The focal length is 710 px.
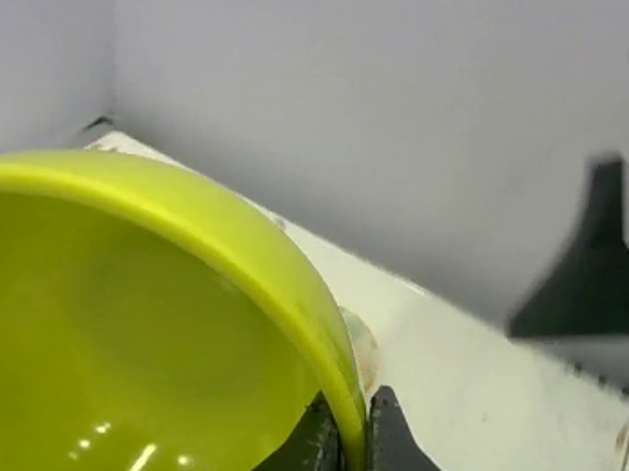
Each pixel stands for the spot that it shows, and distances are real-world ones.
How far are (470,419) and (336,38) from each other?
1.348 feet

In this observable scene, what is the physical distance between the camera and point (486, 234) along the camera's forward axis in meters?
0.781

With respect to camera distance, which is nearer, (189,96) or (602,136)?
(602,136)

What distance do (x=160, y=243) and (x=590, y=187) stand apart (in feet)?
0.906

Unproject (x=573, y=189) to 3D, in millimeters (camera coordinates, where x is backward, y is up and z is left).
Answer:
(-705, 48, -264)

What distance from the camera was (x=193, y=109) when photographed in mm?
899

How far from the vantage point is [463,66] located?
2.305 feet

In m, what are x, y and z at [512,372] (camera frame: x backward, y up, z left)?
(-0.721, -0.144, -0.209)

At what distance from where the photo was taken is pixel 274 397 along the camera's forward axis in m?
0.175

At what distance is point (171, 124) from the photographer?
928mm

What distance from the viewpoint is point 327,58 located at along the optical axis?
773mm

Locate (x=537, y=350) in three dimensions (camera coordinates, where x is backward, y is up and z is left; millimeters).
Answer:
(-751, -126, -246)

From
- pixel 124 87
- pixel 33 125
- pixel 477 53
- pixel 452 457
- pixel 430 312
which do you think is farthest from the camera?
pixel 124 87

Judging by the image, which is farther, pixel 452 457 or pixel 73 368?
pixel 452 457

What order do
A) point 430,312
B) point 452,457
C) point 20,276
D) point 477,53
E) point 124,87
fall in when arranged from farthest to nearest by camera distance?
point 124,87 → point 430,312 → point 477,53 → point 452,457 → point 20,276

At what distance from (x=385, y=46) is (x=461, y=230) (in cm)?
21.5

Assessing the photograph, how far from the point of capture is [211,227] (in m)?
0.121

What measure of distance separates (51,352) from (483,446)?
0.542 metres

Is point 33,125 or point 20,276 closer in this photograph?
point 20,276

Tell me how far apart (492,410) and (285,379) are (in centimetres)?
55.4

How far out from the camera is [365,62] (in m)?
0.753

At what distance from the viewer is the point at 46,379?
0.177 metres

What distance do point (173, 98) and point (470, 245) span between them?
40.3cm
